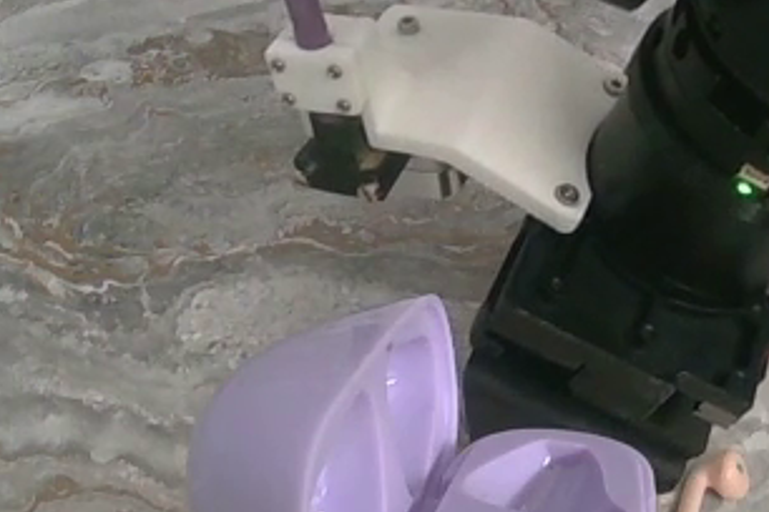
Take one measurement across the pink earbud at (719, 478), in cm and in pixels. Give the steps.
Physical span ≈ 2.6 cm
Edges: (675, 507), (744, 462)
Apparent span = sqrt((744 - 675)^2 + (507 - 462)^2) = 82 px
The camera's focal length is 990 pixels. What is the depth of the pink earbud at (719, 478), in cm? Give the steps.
Distance from the camera = focal length * physical span / apparent span = 990 * 2.6 / 82 = 31.4 cm
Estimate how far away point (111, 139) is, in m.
0.337
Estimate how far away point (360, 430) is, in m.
0.082
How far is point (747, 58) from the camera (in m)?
0.176
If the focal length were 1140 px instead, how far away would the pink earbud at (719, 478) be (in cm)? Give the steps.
Distance from the camera = focal length * physical span / apparent span = 1140 * 2.6 / 82 = 36.1 cm
